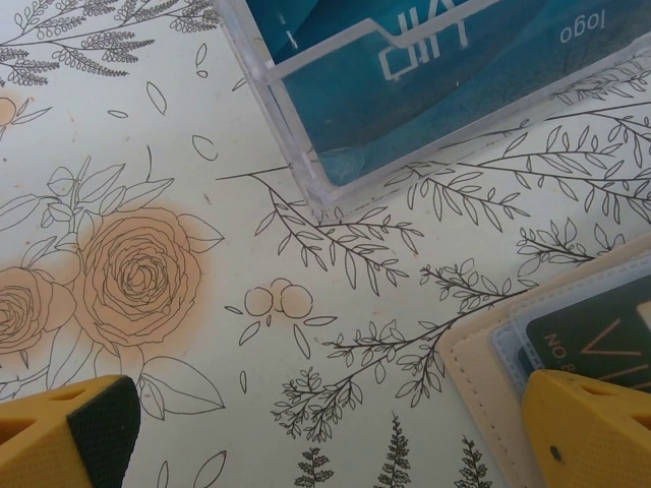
Assuming grippers parked at each side edge of the image and the closer one picks things up, will the left gripper pick up the tan card holder @ (473, 365)?

No

To tap the dark credit card @ (597, 338) on the edge farthest from the gripper, which edge should the gripper aim for, left or right as seen by the camera?

Right

To place a caption next to the dark credit card @ (597, 338) inside the gap between the dark credit card @ (597, 338) and the gripper, should it sit to the right or left of the dark credit card @ (597, 338)?

Left

